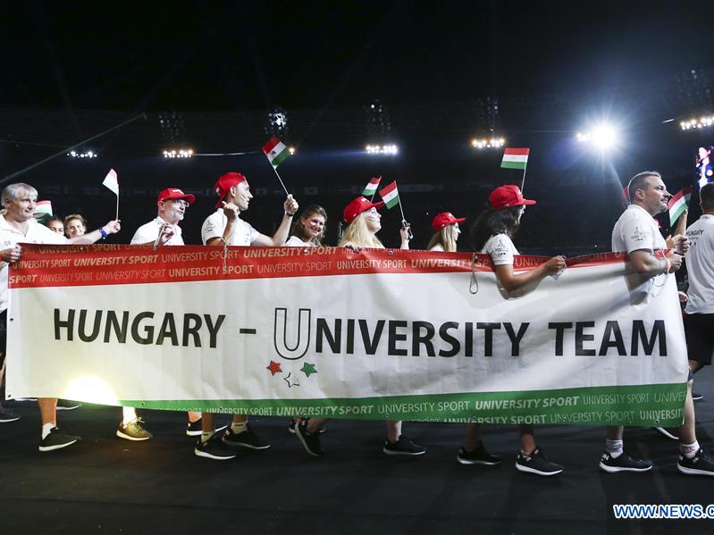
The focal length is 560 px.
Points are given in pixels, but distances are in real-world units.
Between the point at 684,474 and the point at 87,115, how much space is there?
21.3 metres

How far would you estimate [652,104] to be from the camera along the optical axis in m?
18.8

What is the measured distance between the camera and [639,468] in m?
3.21

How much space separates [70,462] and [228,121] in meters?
18.7

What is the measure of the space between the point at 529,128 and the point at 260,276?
18.6m

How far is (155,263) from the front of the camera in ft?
11.4

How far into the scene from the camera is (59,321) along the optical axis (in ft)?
11.6

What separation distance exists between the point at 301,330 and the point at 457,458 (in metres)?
1.28

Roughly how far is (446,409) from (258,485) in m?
1.12

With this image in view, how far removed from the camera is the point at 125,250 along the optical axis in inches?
137

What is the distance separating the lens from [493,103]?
19.4 m

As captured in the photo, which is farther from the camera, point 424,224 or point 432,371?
point 424,224

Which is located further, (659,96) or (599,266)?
(659,96)

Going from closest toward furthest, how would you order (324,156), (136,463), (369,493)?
(369,493) → (136,463) → (324,156)

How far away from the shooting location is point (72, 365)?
350 centimetres

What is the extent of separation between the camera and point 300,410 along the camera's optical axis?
3.23 m

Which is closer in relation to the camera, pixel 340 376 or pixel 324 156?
pixel 340 376

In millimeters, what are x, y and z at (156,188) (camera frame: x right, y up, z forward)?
(-8958, 3560, 24796)

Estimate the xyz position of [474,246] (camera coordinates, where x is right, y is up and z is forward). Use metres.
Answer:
(0.70, 0.13, 3.34)

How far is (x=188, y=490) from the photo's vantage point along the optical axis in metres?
2.97

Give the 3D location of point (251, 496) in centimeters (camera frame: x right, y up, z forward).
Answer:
(-55, -119, 289)

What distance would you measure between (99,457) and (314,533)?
1.88 metres

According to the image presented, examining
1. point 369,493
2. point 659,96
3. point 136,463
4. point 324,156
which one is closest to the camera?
point 369,493
